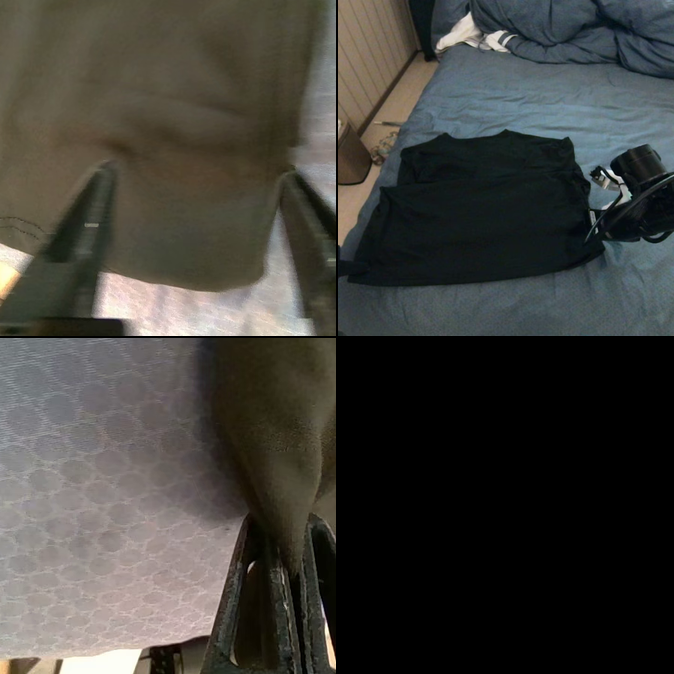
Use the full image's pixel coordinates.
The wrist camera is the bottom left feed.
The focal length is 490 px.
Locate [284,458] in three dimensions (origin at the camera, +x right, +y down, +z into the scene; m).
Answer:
(0.027, -0.011, 0.110)

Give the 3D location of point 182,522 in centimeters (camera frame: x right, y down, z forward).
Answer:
(0.4, 0.4, 13.1)

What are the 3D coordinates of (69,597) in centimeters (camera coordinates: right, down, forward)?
(-2.7, 2.5, 13.9)

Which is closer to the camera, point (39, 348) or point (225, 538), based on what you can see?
point (39, 348)

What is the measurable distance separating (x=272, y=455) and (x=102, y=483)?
40mm

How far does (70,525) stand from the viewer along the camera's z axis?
12.4cm

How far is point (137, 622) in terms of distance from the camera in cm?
15.6

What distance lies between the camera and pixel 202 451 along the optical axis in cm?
11.9

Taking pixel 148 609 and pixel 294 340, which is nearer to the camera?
pixel 294 340

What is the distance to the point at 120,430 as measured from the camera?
0.369 ft

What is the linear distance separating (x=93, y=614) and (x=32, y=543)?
1.29 inches

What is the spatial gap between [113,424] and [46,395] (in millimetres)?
15

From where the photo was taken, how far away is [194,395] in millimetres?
111

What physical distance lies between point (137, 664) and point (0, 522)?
510 millimetres

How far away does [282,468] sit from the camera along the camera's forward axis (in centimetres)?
11.0

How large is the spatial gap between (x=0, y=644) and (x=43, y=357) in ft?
0.29

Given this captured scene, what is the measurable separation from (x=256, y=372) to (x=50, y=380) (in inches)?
1.66

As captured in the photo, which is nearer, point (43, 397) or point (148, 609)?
point (43, 397)

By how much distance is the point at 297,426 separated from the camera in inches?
4.28

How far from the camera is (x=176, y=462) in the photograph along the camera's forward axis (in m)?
0.12

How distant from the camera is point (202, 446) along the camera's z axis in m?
0.12
